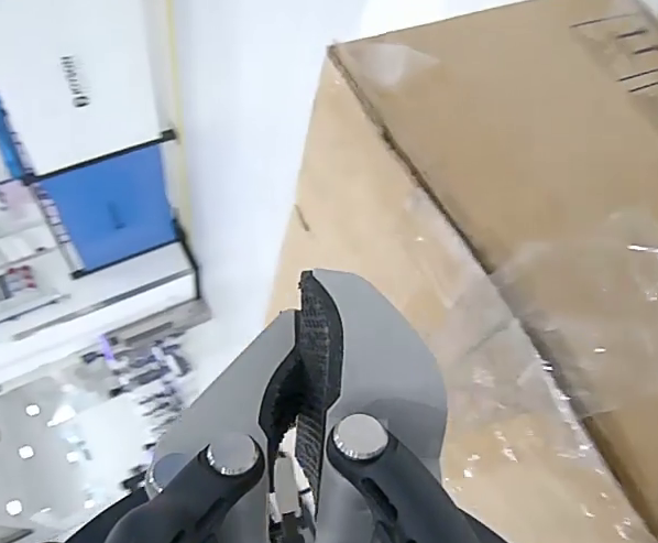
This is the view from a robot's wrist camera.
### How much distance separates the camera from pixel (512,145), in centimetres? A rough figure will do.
Roughly 19 centimetres

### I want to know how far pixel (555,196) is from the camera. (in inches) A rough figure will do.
Roughly 7 inches

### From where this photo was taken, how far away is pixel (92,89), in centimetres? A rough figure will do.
Roughly 329 centimetres

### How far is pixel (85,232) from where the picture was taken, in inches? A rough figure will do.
Roughly 164 inches

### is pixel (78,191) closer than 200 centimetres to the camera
No

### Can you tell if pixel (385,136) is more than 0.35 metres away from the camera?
No

